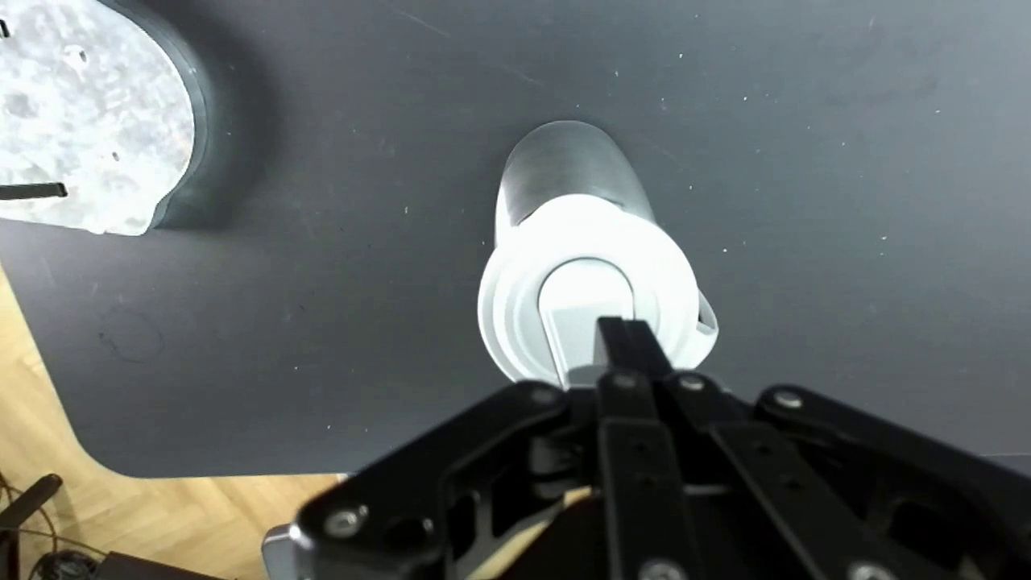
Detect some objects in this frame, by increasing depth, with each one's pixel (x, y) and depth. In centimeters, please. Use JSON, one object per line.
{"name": "white lidded metal tumbler", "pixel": [578, 240], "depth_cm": 22.2}
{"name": "silver metal plate", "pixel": [91, 104], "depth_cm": 42.8}

